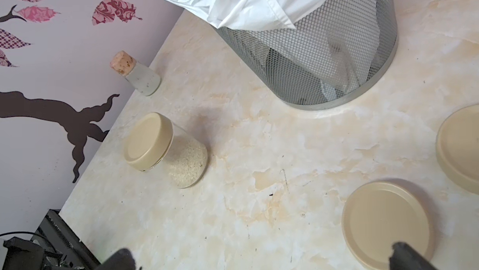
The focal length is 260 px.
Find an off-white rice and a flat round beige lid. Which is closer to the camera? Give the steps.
Off-white rice: at (187, 166), depth ≈ 42.2 cm
Flat round beige lid: at (385, 227), depth ≈ 26.2 cm
Depths: 26.2 < 42.2
Closer: flat round beige lid
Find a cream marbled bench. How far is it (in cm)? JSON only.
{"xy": [263, 170], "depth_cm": 39.1}
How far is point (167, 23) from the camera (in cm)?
89.6
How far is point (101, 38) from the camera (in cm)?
75.0
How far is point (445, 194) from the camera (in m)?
0.262
